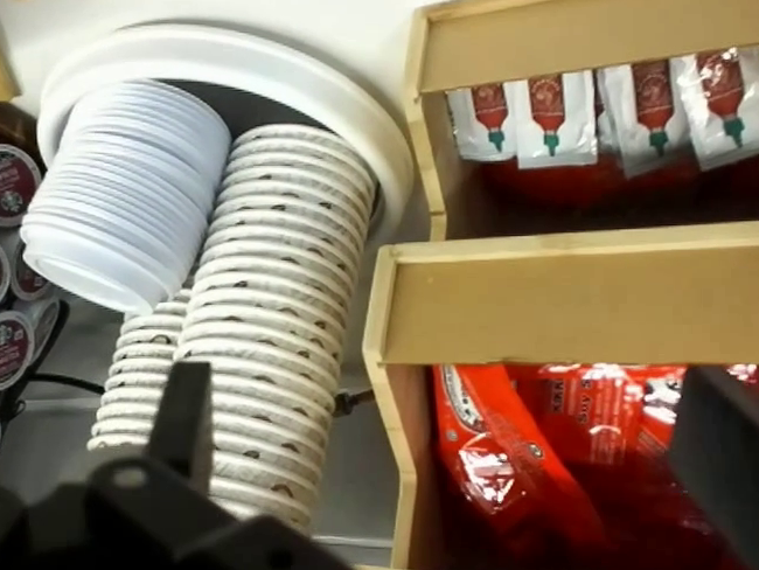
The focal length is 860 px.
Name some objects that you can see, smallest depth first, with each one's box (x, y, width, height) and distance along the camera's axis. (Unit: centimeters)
- white sugar packet: [598, 60, 94, 118]; 35.8 cm
- white sugar packet: [506, 70, 93, 99]; 39.2 cm

